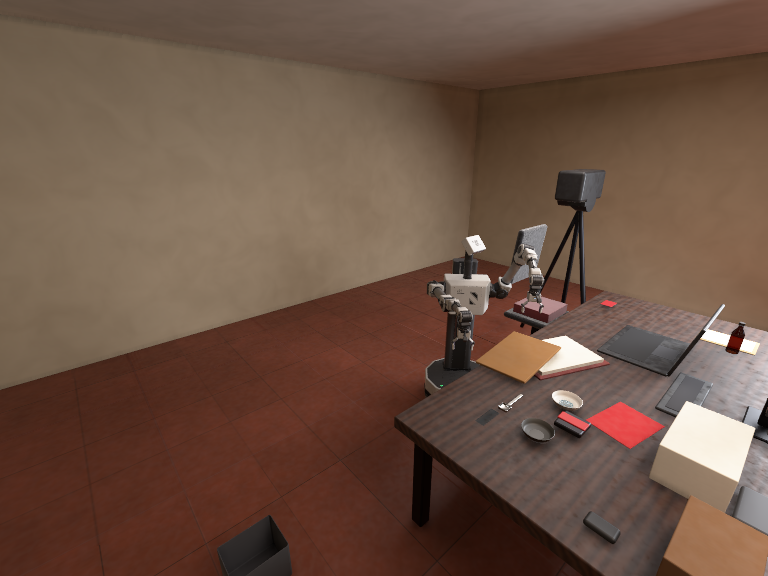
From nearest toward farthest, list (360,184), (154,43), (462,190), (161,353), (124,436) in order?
(124,436) < (154,43) < (161,353) < (360,184) < (462,190)

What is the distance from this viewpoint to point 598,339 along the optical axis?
8.783ft

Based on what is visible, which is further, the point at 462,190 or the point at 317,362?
the point at 462,190

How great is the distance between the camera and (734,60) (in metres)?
4.110

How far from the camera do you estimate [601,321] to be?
2.954m

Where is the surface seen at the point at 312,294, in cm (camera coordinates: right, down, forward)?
(-102.8, 9.3, 533.6)

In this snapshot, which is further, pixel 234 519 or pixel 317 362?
pixel 317 362

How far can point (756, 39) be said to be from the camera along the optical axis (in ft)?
11.401

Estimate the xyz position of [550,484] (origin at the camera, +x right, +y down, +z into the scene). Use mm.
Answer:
(684, 808, 1525)

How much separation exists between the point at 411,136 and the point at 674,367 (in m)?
4.724

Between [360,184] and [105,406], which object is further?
[360,184]

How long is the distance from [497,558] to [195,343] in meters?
3.589

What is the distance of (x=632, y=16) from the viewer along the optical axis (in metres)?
2.861

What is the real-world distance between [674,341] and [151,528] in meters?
3.562

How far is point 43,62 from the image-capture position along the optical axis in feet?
9.876

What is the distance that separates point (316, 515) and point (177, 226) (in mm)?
3220

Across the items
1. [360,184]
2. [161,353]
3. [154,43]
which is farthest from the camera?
[360,184]

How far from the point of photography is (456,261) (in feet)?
9.415

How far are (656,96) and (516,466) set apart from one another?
5.283m

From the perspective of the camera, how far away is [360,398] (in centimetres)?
325.3

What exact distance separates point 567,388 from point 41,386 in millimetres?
4416

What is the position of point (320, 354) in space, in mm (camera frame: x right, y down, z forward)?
(-675, 707, 3946)

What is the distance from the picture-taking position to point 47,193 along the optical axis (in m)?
3.233
